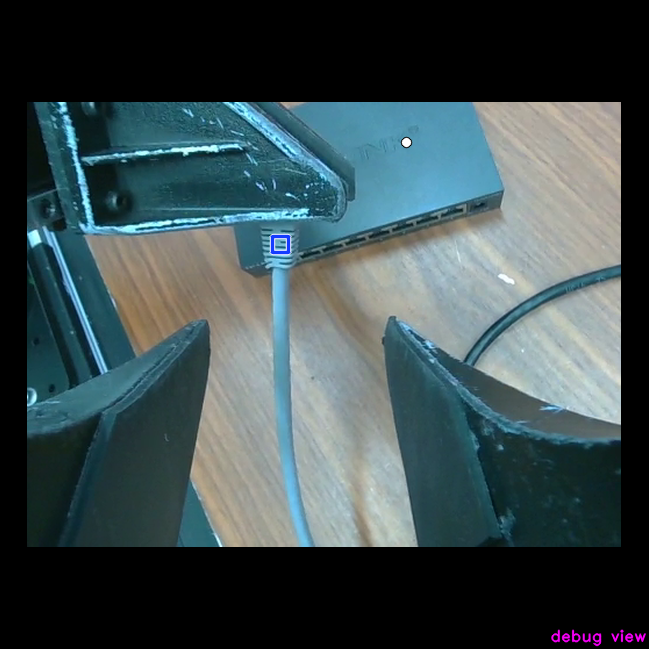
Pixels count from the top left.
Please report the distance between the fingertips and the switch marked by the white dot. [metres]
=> 0.168 metres, roughly.
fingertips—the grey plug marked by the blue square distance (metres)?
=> I estimate 0.029 metres.
